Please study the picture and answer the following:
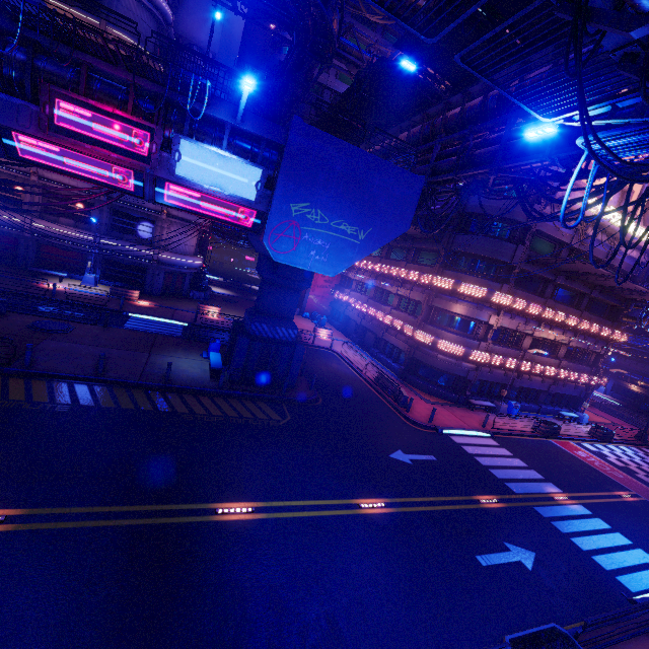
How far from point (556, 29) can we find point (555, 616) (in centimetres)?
2033

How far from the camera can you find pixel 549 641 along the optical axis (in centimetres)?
766

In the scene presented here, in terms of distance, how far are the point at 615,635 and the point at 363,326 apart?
2917 centimetres

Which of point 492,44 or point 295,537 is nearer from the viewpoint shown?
point 492,44

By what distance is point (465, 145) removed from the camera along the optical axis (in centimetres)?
1784

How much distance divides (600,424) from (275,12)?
46.8 meters

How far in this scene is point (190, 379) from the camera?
17.4 metres

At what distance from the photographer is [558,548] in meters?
12.9

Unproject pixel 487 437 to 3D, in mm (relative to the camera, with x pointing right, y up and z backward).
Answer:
(10980, -7628, -21891)

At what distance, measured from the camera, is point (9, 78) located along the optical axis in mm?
11148

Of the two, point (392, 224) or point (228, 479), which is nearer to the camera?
point (228, 479)

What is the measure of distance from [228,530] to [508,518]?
1170cm

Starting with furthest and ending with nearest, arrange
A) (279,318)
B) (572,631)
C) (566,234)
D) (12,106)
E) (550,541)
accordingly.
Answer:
(566,234) → (279,318) → (550,541) → (12,106) → (572,631)

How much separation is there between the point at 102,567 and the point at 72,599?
30.7 inches

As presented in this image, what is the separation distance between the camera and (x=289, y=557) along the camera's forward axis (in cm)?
917

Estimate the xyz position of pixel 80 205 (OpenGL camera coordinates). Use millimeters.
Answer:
(-21983, 10740, -29250)

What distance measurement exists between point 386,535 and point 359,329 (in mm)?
28149

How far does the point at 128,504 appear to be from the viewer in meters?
9.35

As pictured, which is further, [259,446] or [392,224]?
[392,224]

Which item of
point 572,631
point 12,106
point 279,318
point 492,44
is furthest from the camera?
point 279,318

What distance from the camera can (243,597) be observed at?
7.80m

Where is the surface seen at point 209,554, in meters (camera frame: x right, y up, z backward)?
(-3.05, -6.09, -8.60)

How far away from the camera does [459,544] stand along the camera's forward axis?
11.6 metres
